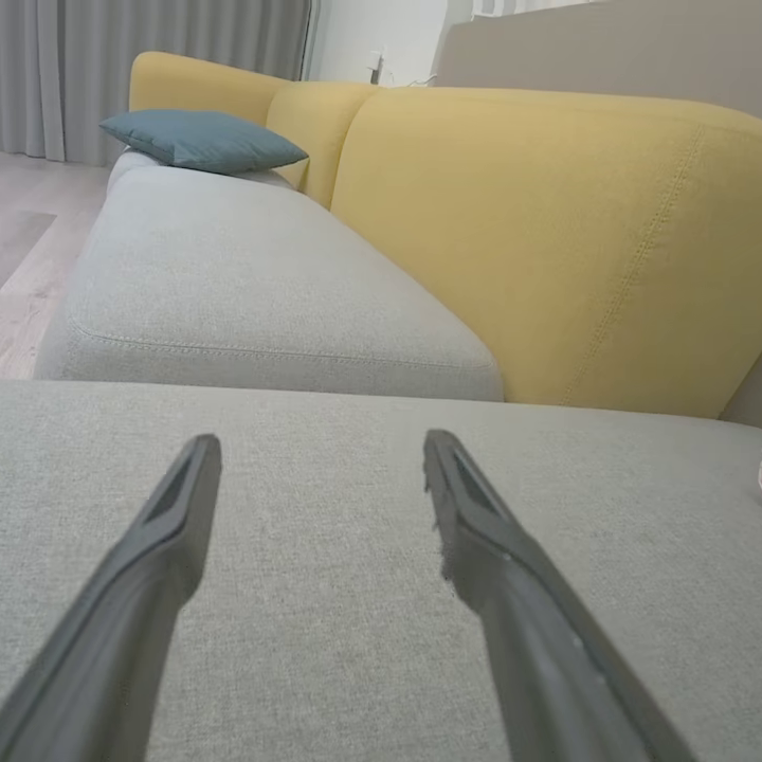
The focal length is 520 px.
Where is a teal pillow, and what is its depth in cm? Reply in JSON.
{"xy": [207, 141], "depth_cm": 148.0}
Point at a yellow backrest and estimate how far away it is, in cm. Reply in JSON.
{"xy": [602, 220], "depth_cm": 59.2}
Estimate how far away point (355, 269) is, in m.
0.809
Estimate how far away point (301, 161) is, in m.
1.757
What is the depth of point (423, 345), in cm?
63.7
